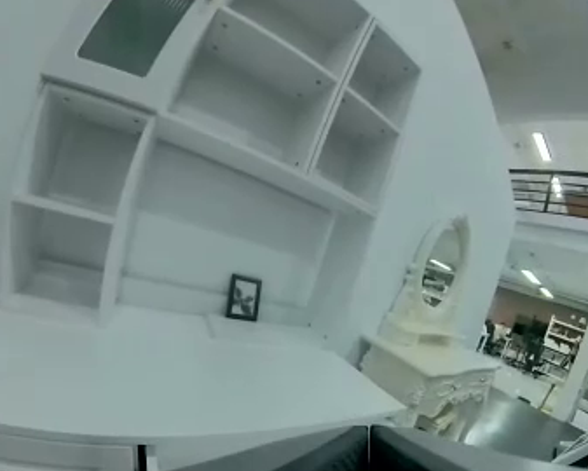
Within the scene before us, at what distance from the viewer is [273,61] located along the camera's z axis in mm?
844

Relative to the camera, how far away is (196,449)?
0.346 meters

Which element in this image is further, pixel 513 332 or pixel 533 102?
pixel 513 332

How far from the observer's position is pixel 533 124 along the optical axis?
3897mm

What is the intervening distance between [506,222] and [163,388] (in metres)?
2.768

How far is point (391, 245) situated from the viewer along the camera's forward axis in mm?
1353

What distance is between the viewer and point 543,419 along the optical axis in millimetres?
2070

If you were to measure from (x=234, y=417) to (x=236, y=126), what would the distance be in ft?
2.923

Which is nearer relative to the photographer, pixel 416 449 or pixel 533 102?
pixel 416 449

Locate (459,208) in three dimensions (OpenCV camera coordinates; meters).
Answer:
(1.103, -0.233, 1.598)

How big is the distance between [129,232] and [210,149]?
1.122 ft

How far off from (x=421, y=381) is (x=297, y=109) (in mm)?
1242

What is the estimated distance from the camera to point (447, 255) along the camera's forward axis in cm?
170.0

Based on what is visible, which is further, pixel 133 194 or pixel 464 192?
pixel 464 192

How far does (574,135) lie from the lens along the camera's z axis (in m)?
3.289

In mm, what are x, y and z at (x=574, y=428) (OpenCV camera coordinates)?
(4134, 2779, 1803)

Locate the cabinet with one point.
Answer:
[110,377]

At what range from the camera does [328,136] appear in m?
1.110
